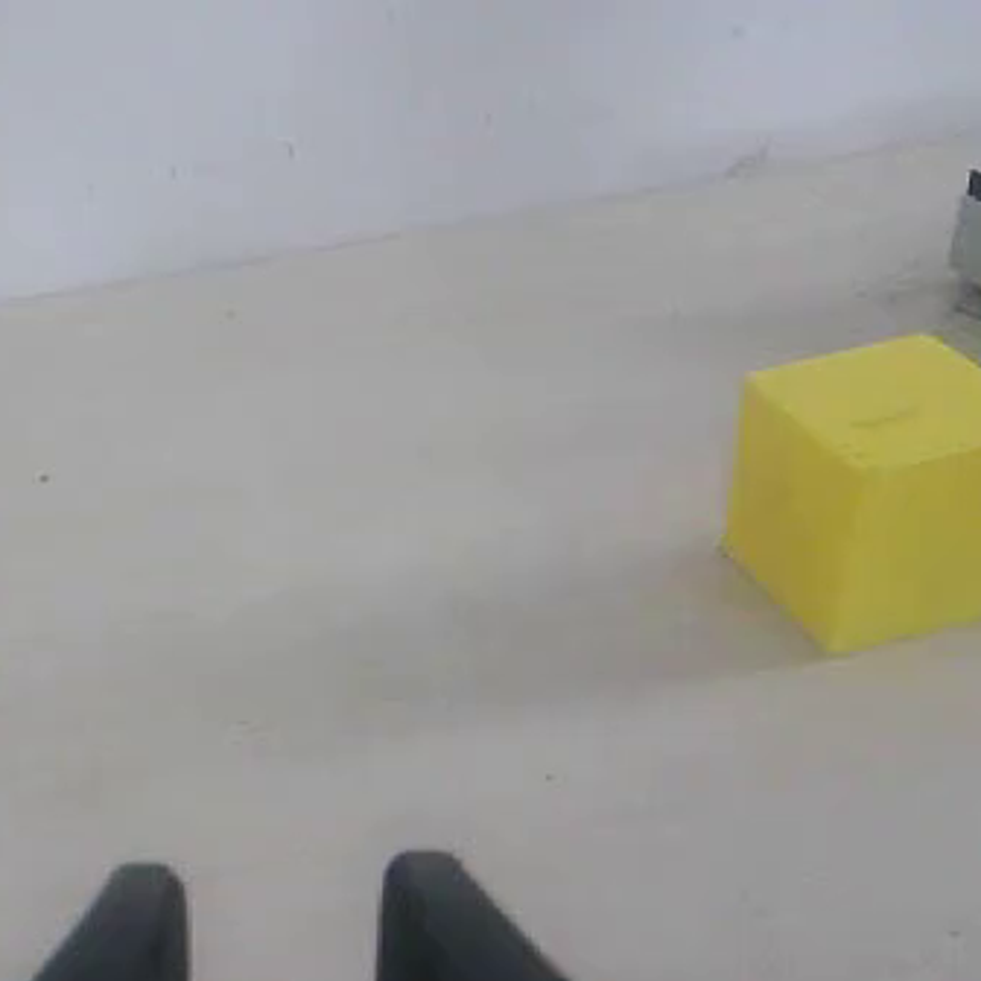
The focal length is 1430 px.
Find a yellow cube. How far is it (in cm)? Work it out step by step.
Pixel: (894, 465)
Edges: (863, 349), (929, 628)
Size in pixels = sqrt((929 - 863)**2 + (628 - 349)**2) = 287 px
Actual size ~ 8.2 cm
Distance = focal length * actual size / size in pixels = 1430 * 8.2 / 287 = 40.9 cm
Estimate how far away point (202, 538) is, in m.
0.477
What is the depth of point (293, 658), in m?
0.421
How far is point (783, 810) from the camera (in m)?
0.356
